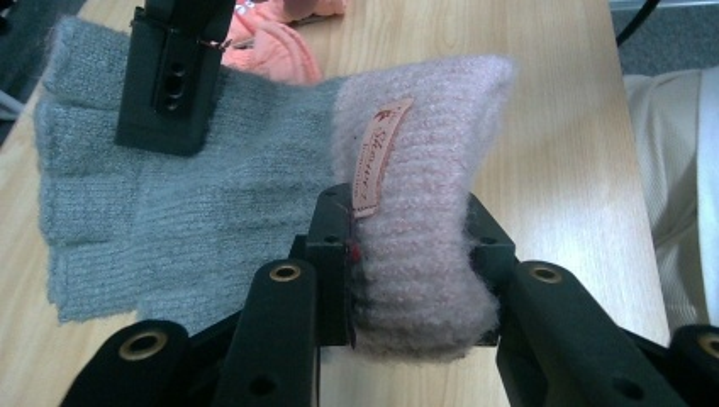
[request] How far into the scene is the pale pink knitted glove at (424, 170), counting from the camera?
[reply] I'd say 0.09 metres.
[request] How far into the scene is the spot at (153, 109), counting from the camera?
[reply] I'd say 0.12 metres.
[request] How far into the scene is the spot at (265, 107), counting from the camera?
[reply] I'd say 0.16 metres.
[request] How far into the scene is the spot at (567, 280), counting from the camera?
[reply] I'd say 0.07 metres.
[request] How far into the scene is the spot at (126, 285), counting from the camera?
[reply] I'd say 0.11 metres.
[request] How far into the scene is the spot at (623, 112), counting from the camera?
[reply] I'd say 0.26 metres.
